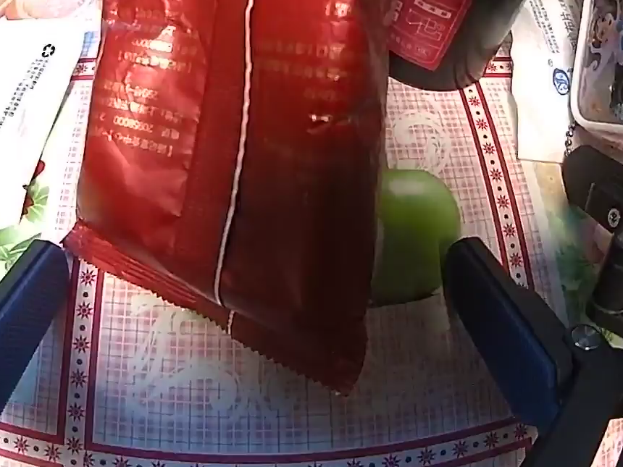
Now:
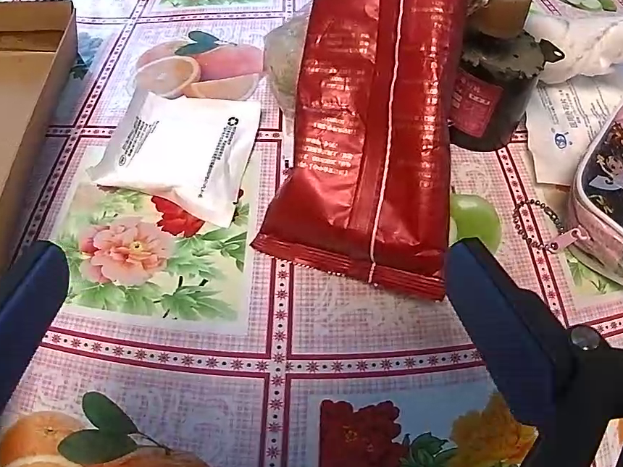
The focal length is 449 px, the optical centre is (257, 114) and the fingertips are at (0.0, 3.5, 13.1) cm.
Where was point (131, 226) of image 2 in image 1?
out of view
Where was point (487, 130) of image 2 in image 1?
[446, 59]
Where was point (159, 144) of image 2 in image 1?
out of view
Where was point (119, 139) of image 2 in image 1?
out of view
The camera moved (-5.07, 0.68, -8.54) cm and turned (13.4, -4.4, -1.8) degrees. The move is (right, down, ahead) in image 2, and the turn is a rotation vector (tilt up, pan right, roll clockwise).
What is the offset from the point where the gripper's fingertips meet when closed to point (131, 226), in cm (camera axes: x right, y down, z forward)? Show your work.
In image 1: out of view, so can't triangulate
Estimated depth ≈ 19.8 cm
Right of the camera ≈ -5.9 cm
Down from the camera ≈ 5.2 cm
From the fingertips = (right, down, depth) − fingertips = (-5.9, 5.2, 19.8) − (0.0, 3.5, 13.1) = (-5.9, 1.7, 6.7) cm
If I closed now, would that point be between the fingertips? no
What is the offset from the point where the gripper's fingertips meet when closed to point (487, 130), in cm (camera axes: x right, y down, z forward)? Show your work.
In image 1: (446, 59)
Lens distortion: too large to triangulate
Estimated depth ≈ 21.1 cm
Right of the camera ≈ 12.0 cm
Down from the camera ≈ 0.9 cm
From the fingertips = (right, down, depth) − fingertips = (12.0, 0.9, 21.1) − (0.0, 3.5, 13.1) = (12.0, -2.6, 8.0) cm
If I closed now, would that point be between the fingertips? no
